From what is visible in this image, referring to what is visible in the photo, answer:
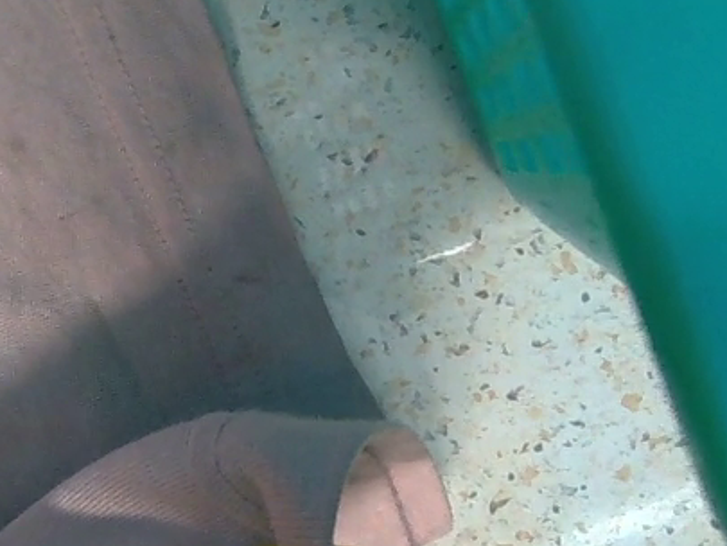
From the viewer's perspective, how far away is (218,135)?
0.14 m

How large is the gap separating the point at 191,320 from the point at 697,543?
13.1cm

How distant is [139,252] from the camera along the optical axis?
0.14 meters

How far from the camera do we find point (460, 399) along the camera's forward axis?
156 mm

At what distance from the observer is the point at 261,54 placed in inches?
5.58

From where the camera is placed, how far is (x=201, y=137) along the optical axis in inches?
5.52

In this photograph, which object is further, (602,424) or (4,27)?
(602,424)

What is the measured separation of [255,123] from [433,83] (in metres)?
0.04

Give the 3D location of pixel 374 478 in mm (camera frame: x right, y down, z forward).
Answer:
(2, 42, 141)

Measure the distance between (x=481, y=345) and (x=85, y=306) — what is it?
0.08 m

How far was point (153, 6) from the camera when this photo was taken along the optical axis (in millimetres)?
137

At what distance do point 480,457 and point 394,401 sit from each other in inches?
0.95

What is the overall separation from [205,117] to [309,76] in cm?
2.3

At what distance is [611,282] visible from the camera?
0.529 feet

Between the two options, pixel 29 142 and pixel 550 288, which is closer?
pixel 29 142

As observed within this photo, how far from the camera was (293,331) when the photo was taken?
0.15 metres

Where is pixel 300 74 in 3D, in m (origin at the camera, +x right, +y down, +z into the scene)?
(-0.013, -0.040, 0.144)

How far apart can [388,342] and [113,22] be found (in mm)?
85

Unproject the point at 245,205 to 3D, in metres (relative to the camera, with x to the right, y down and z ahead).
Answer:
(-0.024, -0.014, 0.143)

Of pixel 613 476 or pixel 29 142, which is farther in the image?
pixel 613 476

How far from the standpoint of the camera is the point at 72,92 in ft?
0.44
